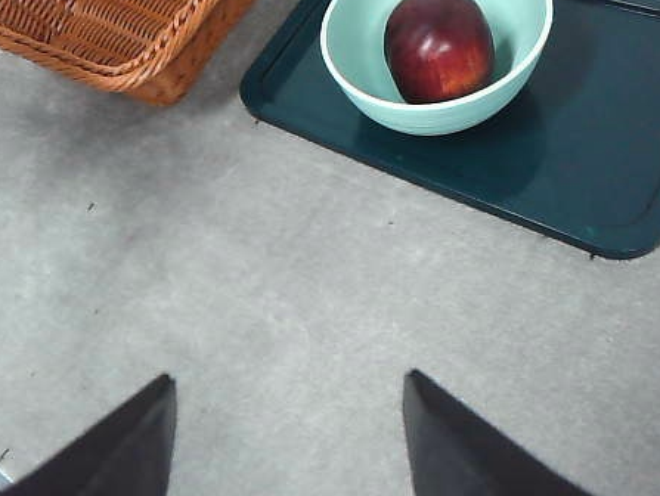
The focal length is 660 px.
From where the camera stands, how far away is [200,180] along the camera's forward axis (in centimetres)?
41.7

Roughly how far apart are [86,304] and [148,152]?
0.362ft

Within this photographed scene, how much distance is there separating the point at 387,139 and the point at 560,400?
0.565ft

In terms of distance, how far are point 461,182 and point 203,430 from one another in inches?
7.55

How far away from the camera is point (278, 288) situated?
14.55 inches

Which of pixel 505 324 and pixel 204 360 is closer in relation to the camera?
pixel 505 324

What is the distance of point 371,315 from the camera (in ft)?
1.153

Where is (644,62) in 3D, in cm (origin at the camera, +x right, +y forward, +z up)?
(17.4, 38.1, 10.3)

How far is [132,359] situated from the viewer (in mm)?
369

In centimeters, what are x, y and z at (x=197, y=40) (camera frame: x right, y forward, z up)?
(-8.7, 42.8, 13.6)

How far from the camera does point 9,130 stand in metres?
0.476

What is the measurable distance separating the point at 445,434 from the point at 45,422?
325 millimetres

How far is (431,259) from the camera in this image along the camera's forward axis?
359 millimetres

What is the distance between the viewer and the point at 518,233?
1.166 ft

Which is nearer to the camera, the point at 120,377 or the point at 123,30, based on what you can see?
the point at 120,377

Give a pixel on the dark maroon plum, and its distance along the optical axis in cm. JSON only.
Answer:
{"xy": [437, 46], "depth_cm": 34.9}

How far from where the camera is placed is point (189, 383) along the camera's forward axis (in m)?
0.355

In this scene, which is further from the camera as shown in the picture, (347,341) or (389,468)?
(347,341)
